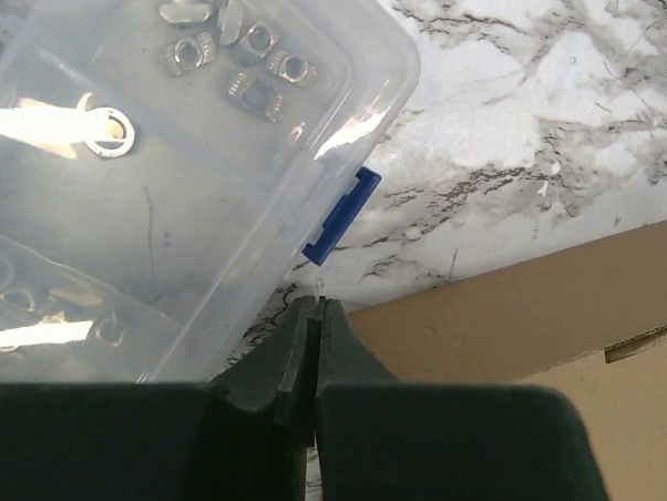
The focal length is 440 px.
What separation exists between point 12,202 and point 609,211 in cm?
22.1

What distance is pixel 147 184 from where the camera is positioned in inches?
4.99

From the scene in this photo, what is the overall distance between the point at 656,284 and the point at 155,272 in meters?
0.177

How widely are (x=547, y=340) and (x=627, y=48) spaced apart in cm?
12.2

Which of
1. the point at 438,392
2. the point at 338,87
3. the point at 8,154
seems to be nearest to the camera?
the point at 438,392

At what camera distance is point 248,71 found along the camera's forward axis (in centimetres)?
12.6

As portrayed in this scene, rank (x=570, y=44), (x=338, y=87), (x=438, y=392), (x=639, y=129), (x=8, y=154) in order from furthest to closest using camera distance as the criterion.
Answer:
(x=639, y=129) → (x=570, y=44) → (x=338, y=87) → (x=8, y=154) → (x=438, y=392)

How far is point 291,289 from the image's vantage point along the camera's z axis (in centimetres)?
15.3

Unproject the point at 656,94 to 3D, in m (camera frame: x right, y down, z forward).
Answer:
(0.135, -0.065, 0.179)

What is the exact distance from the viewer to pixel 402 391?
34 millimetres

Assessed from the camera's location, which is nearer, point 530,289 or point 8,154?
point 8,154

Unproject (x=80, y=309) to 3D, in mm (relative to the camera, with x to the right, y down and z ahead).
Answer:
(-76, 18, 130)

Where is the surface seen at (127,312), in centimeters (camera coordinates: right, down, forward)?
(-6.4, 1.9, 13.5)

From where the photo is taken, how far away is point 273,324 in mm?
154

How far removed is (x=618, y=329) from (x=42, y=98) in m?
0.183

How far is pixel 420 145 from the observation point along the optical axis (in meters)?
0.152

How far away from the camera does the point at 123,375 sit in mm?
141

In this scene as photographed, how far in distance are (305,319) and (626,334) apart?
10.4 centimetres

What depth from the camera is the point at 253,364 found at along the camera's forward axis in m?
0.088

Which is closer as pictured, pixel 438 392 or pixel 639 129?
pixel 438 392

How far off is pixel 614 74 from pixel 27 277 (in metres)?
0.218

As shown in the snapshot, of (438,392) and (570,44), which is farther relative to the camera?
(570,44)

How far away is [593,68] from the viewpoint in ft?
0.543
